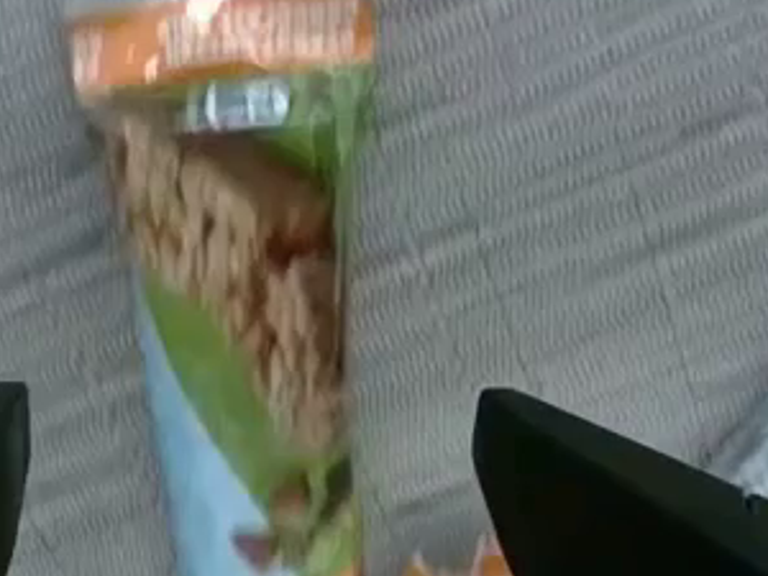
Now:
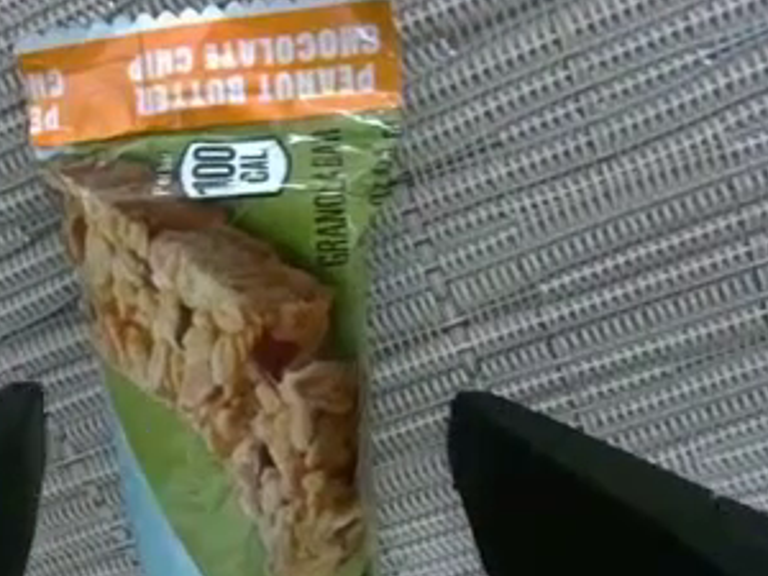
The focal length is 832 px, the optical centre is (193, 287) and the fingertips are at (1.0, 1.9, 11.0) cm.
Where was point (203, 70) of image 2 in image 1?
[219, 31]
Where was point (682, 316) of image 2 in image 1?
[583, 236]
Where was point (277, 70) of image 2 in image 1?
[278, 32]
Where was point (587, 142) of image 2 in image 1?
[510, 97]
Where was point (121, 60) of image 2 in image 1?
[151, 23]
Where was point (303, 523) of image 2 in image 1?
[303, 399]
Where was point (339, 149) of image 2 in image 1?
[329, 94]
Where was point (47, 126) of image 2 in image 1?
[88, 75]
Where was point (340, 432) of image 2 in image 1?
[333, 322]
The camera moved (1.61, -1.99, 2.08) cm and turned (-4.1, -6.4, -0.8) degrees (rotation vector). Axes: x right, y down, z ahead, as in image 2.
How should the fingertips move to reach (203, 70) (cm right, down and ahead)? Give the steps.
In image 1: (219, 31)
Lens distortion: small
Corrected for the turn = (219, 31) rotated by (4.1, 6.4, 0.8) degrees = (319, -38)
Disparity in x = 319 − 203 = 116 px
Pixels from centre = 319 − 193 = 126 px
Depth = (focal length × move right − pixels from centre × move ahead) ÷ disparity = (832 × 1.61 − 126 × 2.08) ÷ 116 = (1339.52 − 262.08) ÷ 116 = 1077.44 ÷ 116 = 9.3 cm
Right of the camera = (x − centre x) × depth ÷ focal length = (203 − 193) × 9.3 ÷ 832 = 0.1 cm
Down from the camera = (y − centre y) × depth ÷ focal length = (70 − 287) × 9.3 ÷ 832 = -2.4 cm
Offset = (right, down, depth) − fingertips = (0.1, -2.4, 9.3) − (1.0, 1.9, 11.0) = (-0.9, -4.3, -1.7) cm
If I closed now, would that point be between the fingertips? no
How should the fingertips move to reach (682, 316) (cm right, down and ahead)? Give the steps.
In image 1: (583, 236)
Lens distortion: small
Corrected for the turn = (583, 236) rotated by (4.1, 6.4, 0.8) degrees = (708, 177)
Disparity in y = 177 − 316 = -139 px
Pixels from centre = 177 − 287 = -110 px
Depth = (focal length × move down − pixels from centre × move ahead) ÷ disparity = (832 × (-1.99) − (-110) × 2.08) ÷ (-139) = (-1655.68 − (-228.8)) ÷ (-139) = -1426.88 ÷ (-139) = 10.3 cm
Right of the camera = (x − centre x) × depth ÷ focal length = (682 − 193) × 10.3 ÷ 832 = 6.1 cm
Down from the camera = (y − centre y) × depth ÷ focal length = (316 − 287) × 10.3 ÷ 832 = 0.4 cm
Offset = (right, down, depth) − fingertips = (6.1, 0.4, 10.3) − (1.0, 1.9, 11.0) = (5.1, -1.5, -0.7) cm
If I closed now, would that point be between the fingertips? no
